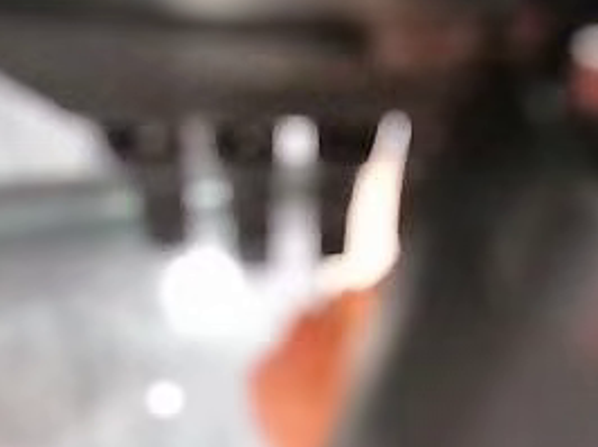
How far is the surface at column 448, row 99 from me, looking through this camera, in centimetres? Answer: 6.4 centimetres
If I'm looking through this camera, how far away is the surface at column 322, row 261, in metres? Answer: 0.143 metres
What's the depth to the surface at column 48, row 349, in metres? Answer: 0.597 metres
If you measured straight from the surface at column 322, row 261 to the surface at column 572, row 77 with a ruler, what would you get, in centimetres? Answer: 9.4 centimetres
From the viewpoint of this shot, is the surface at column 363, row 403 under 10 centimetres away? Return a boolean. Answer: true
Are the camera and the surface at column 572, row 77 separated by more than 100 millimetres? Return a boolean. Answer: false
